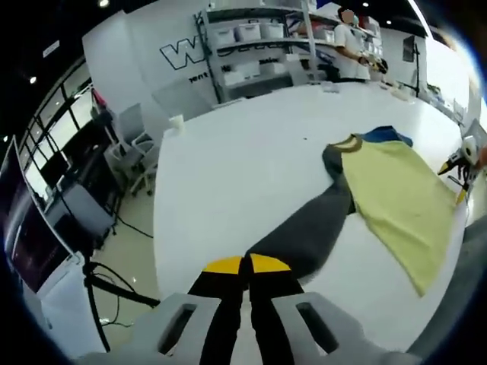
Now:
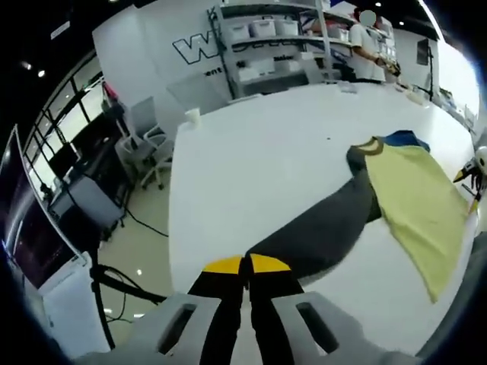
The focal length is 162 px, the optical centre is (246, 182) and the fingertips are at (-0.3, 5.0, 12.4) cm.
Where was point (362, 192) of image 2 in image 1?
[342, 189]
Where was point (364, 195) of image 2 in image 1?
[344, 192]
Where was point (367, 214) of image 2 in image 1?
[346, 212]
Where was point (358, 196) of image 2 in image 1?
[339, 194]
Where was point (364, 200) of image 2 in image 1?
[344, 198]
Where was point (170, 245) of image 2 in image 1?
[155, 246]
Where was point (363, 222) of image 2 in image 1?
[342, 220]
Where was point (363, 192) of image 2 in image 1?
[343, 190]
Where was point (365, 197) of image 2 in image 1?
[345, 195]
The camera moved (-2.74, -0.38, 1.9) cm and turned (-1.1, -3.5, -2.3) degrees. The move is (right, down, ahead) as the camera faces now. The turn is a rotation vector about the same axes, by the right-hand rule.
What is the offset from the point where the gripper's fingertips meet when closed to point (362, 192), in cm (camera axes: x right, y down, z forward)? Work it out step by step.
Same point in image 1: (342, 189)
Lens distortion: too large to triangulate
Depth ≈ 24.1 cm
Right of the camera ≈ 21.1 cm
Down from the camera ≈ 1.7 cm
Offset = (right, down, depth) - fingertips = (21.1, 1.7, 24.1) - (-0.3, 5.0, 12.4) = (21.4, -3.3, 11.7) cm
Would closing now pinch that exact spot? no
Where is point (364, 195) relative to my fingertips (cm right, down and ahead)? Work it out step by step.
Same point in image 1: (344, 192)
Lens distortion: too large to triangulate
Depth ≈ 23.6 cm
Right of the camera ≈ 21.1 cm
Down from the camera ≈ 2.2 cm
Offset = (right, down, depth) - fingertips = (21.1, 2.2, 23.6) - (-0.3, 5.0, 12.4) = (21.4, -2.8, 11.2) cm
Would closing now pinch that exact spot? no
